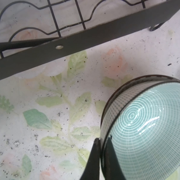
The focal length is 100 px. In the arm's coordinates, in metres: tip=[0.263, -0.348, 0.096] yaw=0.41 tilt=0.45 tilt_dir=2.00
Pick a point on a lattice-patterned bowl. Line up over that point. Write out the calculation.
Lattice-patterned bowl: at (154, 124)
Where the gripper would land: (102, 117)
Offset right in the image ≈ 0.067 m
Offset up in the image ≈ 0.004 m
Image right, in the arm's axes = (cos(yaw), sin(yaw)) = (cos(0.41), sin(0.41)) = (0.917, 0.399)
Image up, in the arm's axes = (-sin(yaw), cos(yaw)) = (-0.399, 0.917)
Move = offset right × image right + offset up × image up = 0.067 × (0.917, 0.399) + 0.004 × (-0.399, 0.917) = (0.060, 0.030) m
New position = tip + move = (0.263, -0.348) + (0.060, 0.030) = (0.323, -0.318) m
Length of the move = √(0.060² + 0.030²) = 0.067 m
Lined up before the move (within 0.02 m)? 0.067 ≥ 0.02, so no
